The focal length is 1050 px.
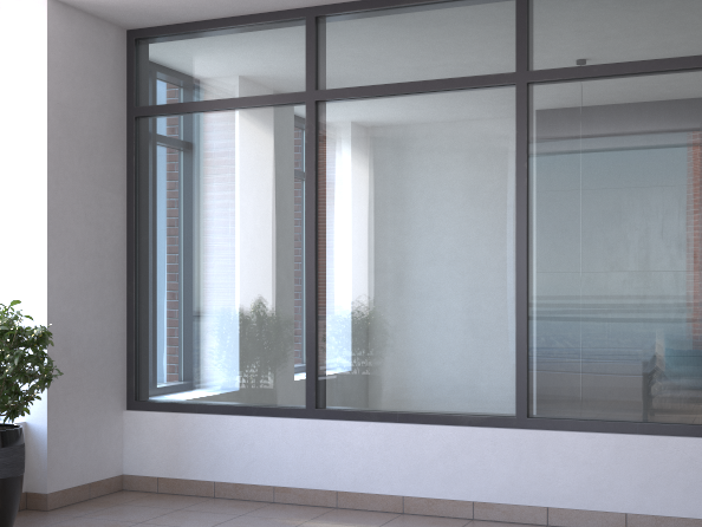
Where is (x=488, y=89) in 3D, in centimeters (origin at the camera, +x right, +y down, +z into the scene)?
(75, -94, 577)

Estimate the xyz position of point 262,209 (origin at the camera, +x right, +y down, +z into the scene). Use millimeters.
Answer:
(-527, -320, 6259)

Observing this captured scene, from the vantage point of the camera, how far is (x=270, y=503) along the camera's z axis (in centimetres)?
606

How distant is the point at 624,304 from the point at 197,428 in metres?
2.61

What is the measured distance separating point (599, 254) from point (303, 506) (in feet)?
7.17

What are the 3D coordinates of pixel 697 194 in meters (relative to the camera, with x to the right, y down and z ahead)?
(1.74, -0.34, 5.35)

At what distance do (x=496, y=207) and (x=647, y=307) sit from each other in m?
0.95

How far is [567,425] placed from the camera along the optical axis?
5515 mm

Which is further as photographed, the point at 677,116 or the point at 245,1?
the point at 245,1

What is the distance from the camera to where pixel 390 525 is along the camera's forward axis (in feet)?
18.0

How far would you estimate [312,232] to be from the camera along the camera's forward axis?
20.0 ft

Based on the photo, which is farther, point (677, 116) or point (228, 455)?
point (228, 455)

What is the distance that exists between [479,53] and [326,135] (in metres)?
0.98

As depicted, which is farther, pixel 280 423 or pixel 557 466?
pixel 280 423

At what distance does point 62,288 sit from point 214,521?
160 centimetres

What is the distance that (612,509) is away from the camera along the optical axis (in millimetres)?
5377

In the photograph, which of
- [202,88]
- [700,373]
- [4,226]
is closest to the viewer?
[700,373]

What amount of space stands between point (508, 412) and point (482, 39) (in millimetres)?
2034

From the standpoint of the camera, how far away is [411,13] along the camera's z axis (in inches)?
234

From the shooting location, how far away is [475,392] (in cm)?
573

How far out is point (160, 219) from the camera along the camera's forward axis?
6523mm

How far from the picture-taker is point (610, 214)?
18.1 ft

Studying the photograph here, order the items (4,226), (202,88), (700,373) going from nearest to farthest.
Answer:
(700,373) < (4,226) < (202,88)
